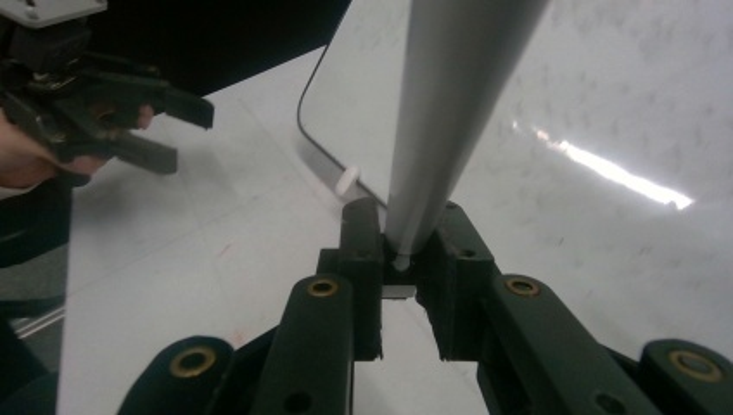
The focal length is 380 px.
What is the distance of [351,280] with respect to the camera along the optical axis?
0.252ft

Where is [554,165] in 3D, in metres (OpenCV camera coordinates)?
(0.086, -0.019, 0.170)

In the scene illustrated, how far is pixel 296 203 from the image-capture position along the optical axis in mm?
305

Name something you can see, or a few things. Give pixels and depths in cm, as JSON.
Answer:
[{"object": "marker", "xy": [448, 104], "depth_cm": 4.4}]

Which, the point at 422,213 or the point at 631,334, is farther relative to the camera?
the point at 631,334

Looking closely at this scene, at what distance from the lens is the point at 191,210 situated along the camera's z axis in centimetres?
32.5

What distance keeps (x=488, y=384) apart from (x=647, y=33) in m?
0.164

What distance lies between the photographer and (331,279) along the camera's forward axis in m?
0.074

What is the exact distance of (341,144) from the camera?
28.2cm

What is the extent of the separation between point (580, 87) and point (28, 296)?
162.4 cm

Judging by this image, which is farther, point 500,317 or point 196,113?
point 196,113

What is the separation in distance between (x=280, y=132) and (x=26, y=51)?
0.198 metres

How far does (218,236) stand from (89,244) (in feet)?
0.402

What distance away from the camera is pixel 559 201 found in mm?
166

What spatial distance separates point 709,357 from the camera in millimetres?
56

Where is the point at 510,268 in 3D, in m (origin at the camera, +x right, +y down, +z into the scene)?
(0.067, 0.029, 0.174)

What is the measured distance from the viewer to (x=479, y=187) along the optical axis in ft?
0.637

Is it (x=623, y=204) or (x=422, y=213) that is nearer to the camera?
(x=422, y=213)
